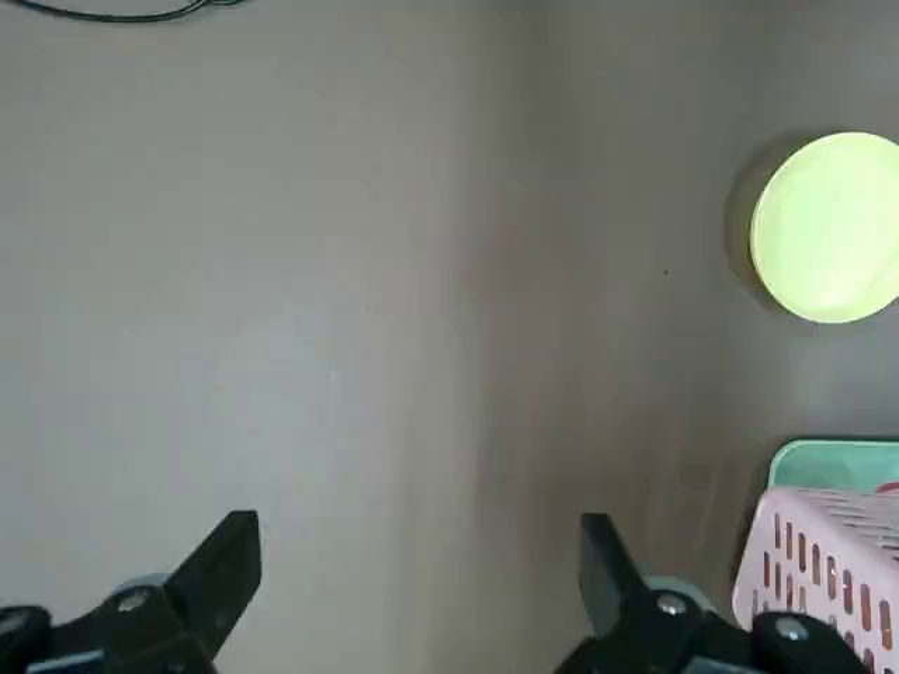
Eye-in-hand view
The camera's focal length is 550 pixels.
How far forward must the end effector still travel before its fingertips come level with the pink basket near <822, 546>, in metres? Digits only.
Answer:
0.233
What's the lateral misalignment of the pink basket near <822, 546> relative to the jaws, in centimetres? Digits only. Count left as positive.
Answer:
-27.8
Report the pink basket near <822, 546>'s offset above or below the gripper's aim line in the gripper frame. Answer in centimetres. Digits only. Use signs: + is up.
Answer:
-12.9
